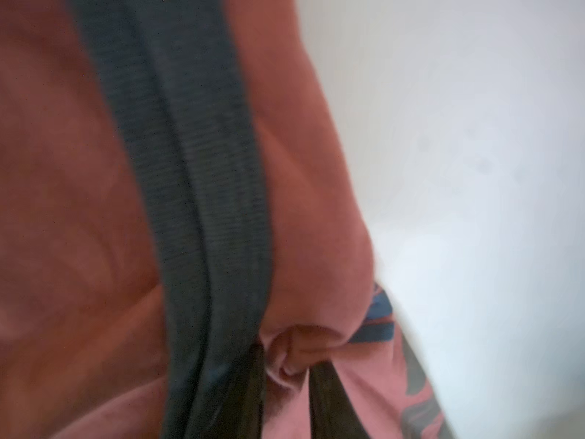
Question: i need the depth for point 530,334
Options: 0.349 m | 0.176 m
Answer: 0.176 m

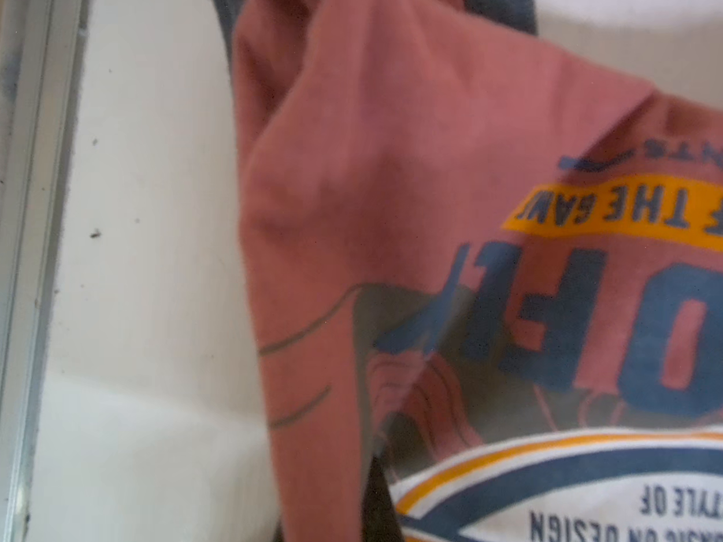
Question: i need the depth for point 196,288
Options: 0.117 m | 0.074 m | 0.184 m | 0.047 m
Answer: 0.117 m

